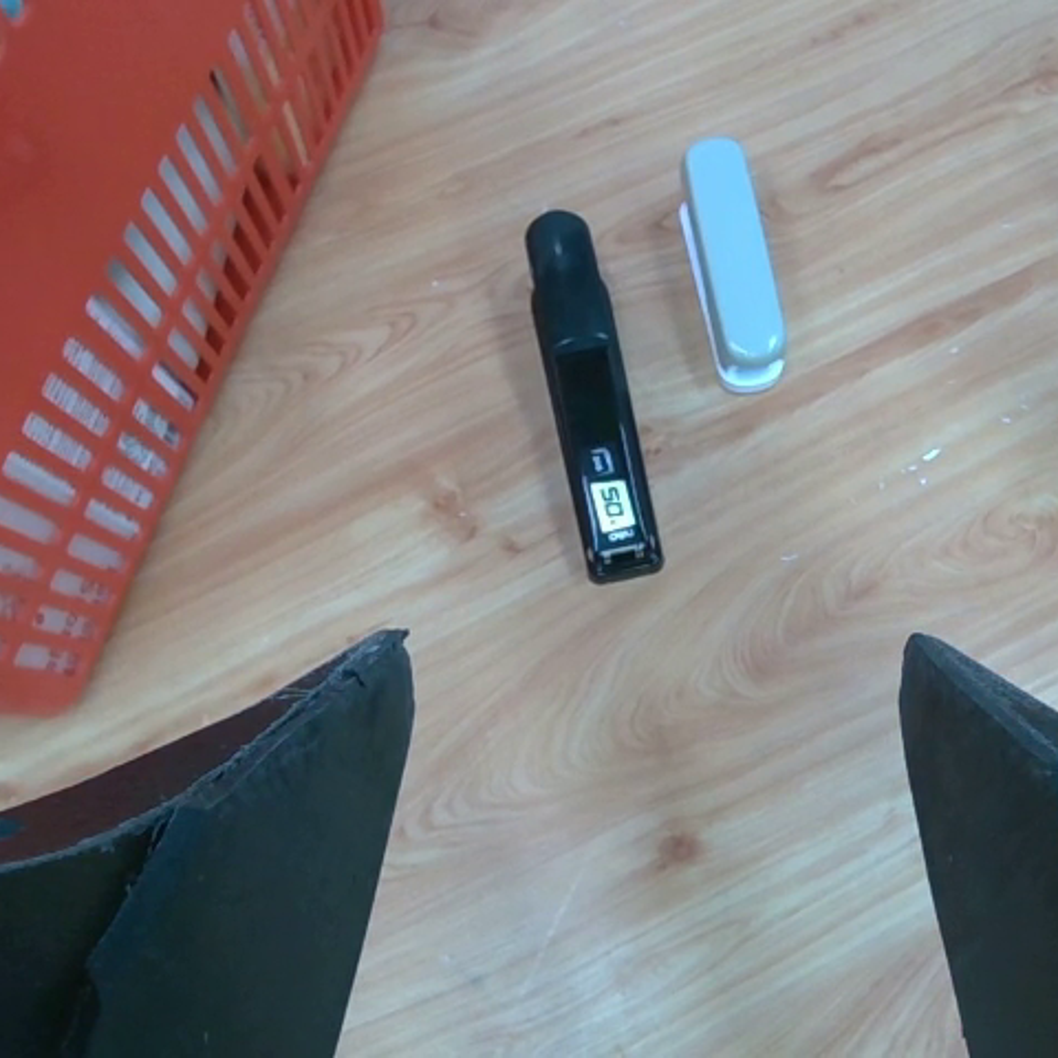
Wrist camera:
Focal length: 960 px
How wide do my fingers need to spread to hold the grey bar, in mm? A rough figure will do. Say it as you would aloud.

thirty-four millimetres

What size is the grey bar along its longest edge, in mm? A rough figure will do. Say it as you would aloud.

one hundred eleven millimetres

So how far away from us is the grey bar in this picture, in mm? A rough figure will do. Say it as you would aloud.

four hundred one millimetres

